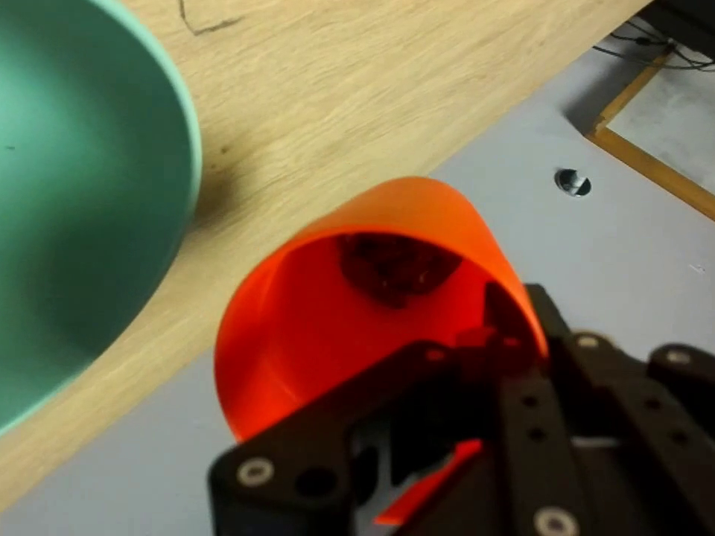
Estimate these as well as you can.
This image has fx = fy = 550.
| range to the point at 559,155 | 85.6 centimeters |
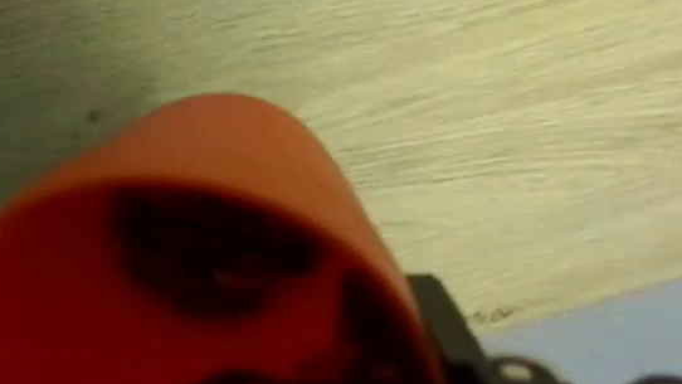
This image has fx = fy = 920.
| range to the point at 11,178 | 33.3 centimeters |
